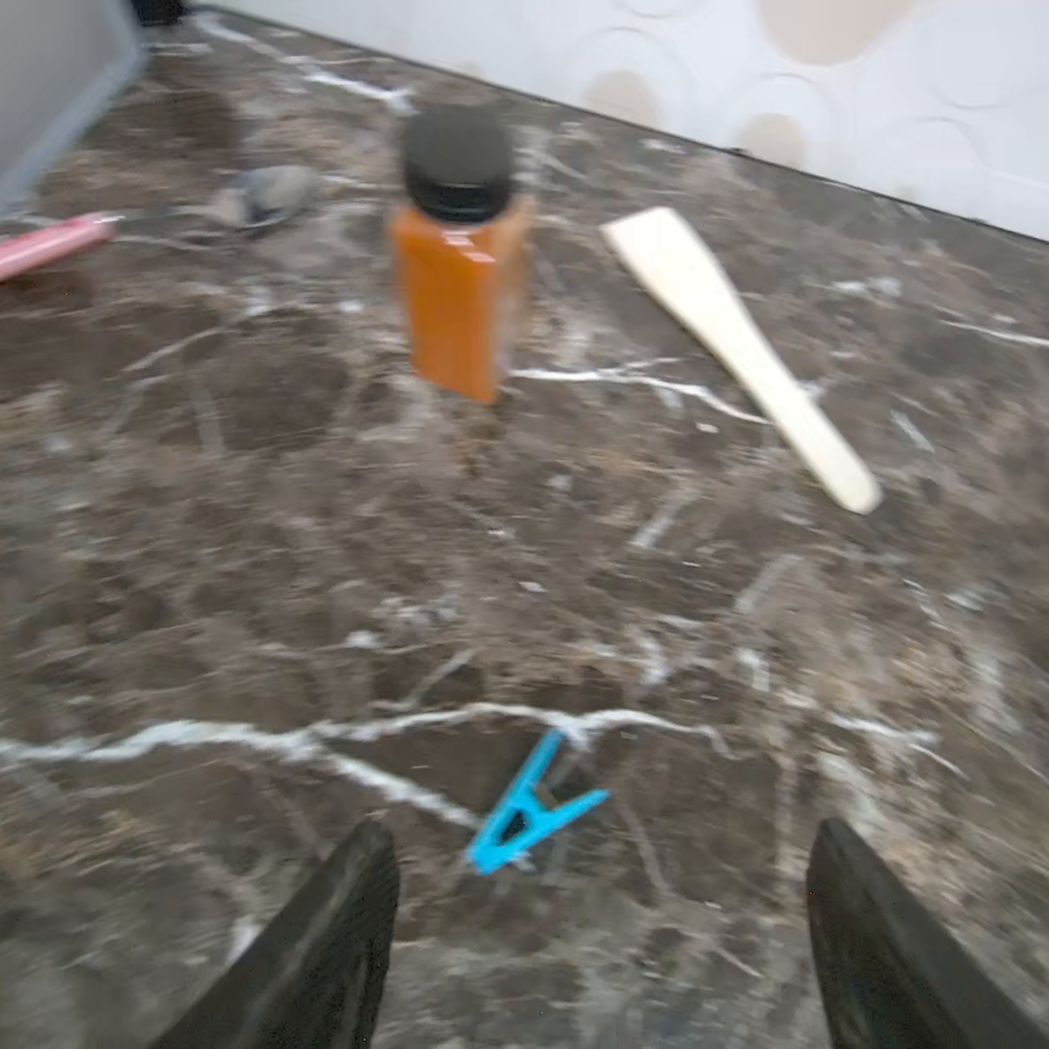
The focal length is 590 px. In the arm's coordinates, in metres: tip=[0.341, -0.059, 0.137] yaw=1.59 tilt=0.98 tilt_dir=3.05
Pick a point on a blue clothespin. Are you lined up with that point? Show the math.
Blue clothespin: pixel (529, 815)
Spot straight below the gripper: (537, 861)
Gap right in the image ≈ -0.004 m
Gap up in the image ≈ 0.013 m
Image right, in the arm's axes = (cos(yaw), sin(yaw)) = (cos(1.59), sin(1.59)) = (-0.019, 1.000)
Image up, in the arm's axes = (-sin(yaw), cos(yaw)) = (-1.000, -0.019)
Move = gap right × image right + gap up × image up = -0.004 × (-0.019, 1.000) + 0.013 × (-1.000, -0.019) = (-0.013, -0.004) m
New position = tip + move = (0.341, -0.059) + (-0.013, -0.004) = (0.328, -0.063) m
Length of the move = √((-0.013)² + (-0.004)²) = 0.014 m
Lined up (within 0.02 m)? 0.014 < 0.02, so yes
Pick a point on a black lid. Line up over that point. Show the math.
Black lid: pixel (458, 162)
Spot straight below the gripper: (537, 861)
Gap right in the image ≈ -0.043 m
Gap up in the image ≈ 0.192 m
Image right, in the arm's axes = (cos(yaw), sin(yaw)) = (cos(1.59), sin(1.59)) = (-0.019, 1.000)
Image up, in the arm's axes = (-sin(yaw), cos(yaw)) = (-1.000, -0.019)
Move = gap right × image right + gap up × image up = -0.043 × (-0.019, 1.000) + 0.192 × (-1.000, -0.019) = (-0.191, -0.047) m
New position = tip + move = (0.341, -0.059) + (-0.191, -0.047) = (0.150, -0.106) m
Length of the move = √((-0.191)² + (-0.047)²) = 0.197 m
Already lined up (within 0.02 m)? 0.197 ≥ 0.02, so no
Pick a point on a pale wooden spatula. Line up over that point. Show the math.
Pale wooden spatula: pixel (739, 347)
Spot straight below the gripper: (537, 861)
Gap right in the image ≈ 0.099 m
Gap up in the image ≈ 0.233 m
Image right, in the arm's axes = (cos(yaw), sin(yaw)) = (cos(1.59), sin(1.59)) = (-0.019, 1.000)
Image up, in the arm's axes = (-sin(yaw), cos(yaw)) = (-1.000, -0.019)
Move = gap right × image right + gap up × image up = 0.099 × (-0.019, 1.000) + 0.233 × (-1.000, -0.019) = (-0.235, 0.095) m
New position = tip + move = (0.341, -0.059) + (-0.235, 0.095) = (0.106, 0.036) m
Length of the move = √((-0.235)² + 0.095²) = 0.253 m
Already lined up (within 0.02 m)? 0.253 ≥ 0.02, so no
